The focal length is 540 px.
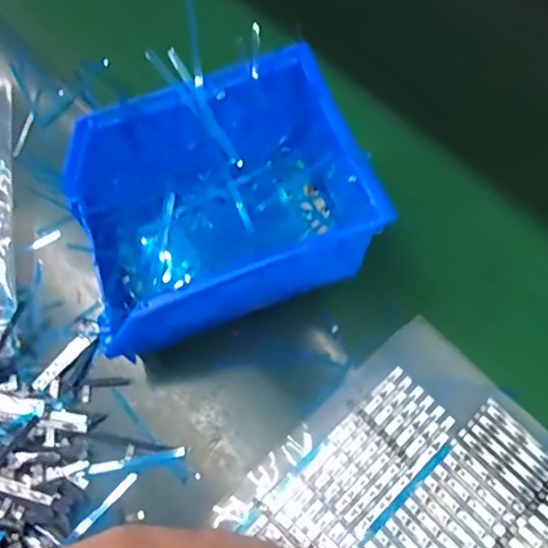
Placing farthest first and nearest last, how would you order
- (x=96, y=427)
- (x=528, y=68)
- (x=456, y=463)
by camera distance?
1. (x=528, y=68)
2. (x=96, y=427)
3. (x=456, y=463)

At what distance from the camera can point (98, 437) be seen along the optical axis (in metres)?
0.272

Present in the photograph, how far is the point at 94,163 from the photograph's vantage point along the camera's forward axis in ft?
0.894

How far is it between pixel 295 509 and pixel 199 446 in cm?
5.5

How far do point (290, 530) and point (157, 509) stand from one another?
64 mm

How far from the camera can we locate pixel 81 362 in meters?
0.285

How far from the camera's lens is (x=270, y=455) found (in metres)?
0.261

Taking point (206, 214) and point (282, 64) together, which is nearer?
point (282, 64)

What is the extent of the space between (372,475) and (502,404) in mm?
75

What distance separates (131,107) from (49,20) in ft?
3.351

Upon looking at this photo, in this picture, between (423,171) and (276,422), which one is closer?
(276,422)

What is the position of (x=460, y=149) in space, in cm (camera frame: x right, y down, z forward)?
(19.8, -13.2, 57.5)

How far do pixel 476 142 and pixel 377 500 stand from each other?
43.5 centimetres

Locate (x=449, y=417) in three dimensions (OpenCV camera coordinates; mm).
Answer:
(83, 68, 256)

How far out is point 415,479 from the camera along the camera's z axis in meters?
0.247

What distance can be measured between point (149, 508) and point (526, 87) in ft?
1.662

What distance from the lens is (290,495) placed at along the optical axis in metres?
0.250

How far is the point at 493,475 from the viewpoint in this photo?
24.3 centimetres

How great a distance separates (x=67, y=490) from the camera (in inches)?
10.17

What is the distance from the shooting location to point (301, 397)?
269mm

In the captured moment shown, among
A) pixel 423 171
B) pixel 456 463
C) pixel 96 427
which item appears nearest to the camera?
pixel 456 463

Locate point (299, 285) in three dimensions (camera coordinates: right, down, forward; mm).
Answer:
(13, 6, 274)

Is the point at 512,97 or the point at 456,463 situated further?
the point at 512,97
